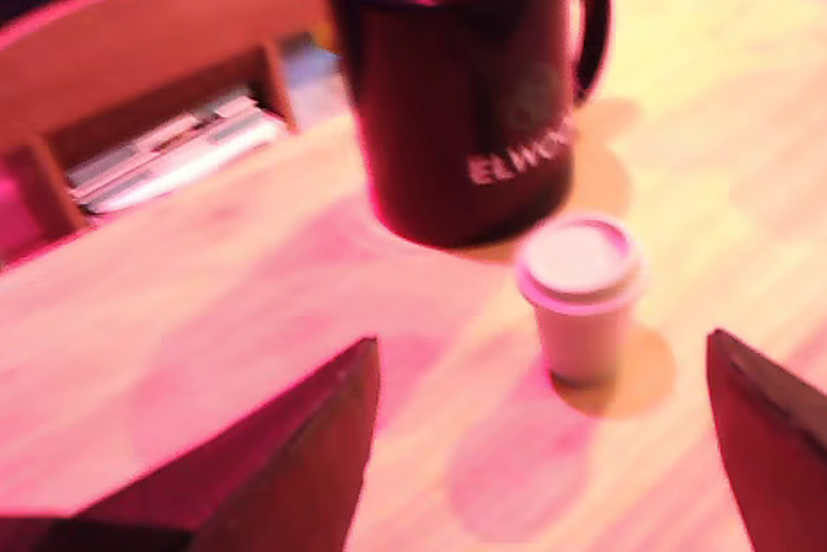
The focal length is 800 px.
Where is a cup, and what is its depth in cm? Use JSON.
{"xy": [579, 263], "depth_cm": 21.4}
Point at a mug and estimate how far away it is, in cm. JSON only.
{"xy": [464, 77], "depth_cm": 24.5}
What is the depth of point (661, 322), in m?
0.251
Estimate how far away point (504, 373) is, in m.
0.240
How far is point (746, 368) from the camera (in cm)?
11.1
